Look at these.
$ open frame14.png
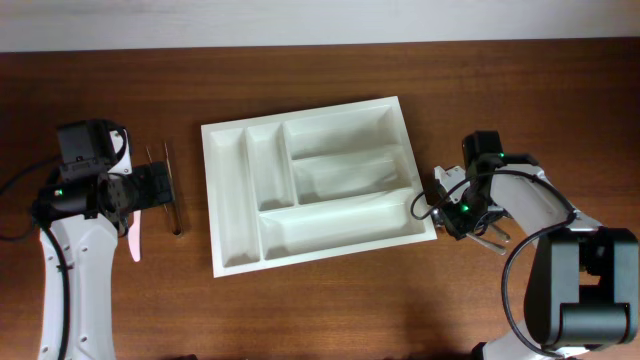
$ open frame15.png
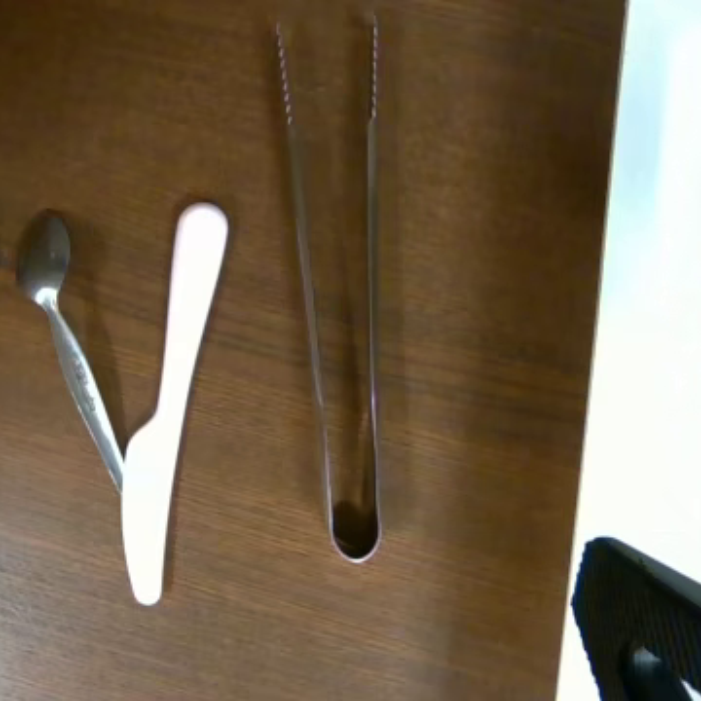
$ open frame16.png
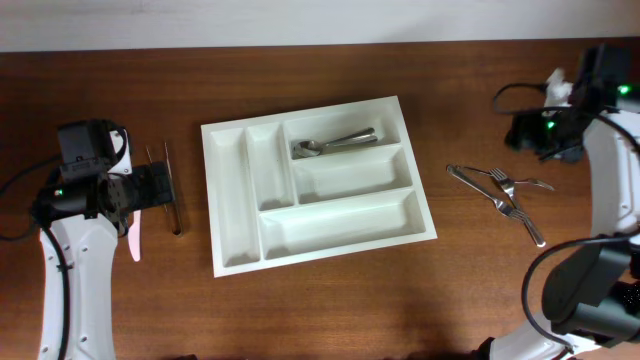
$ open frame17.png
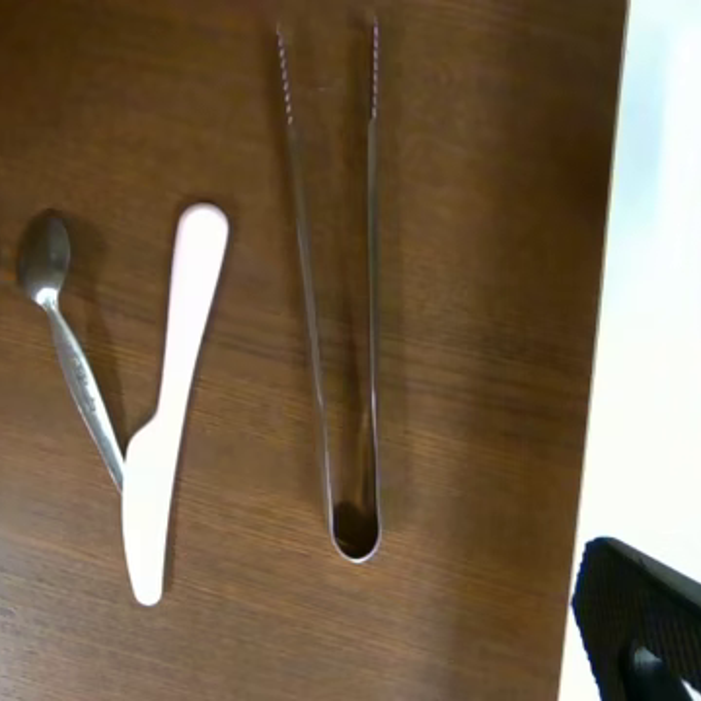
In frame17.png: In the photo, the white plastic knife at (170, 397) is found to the left of the gripper.
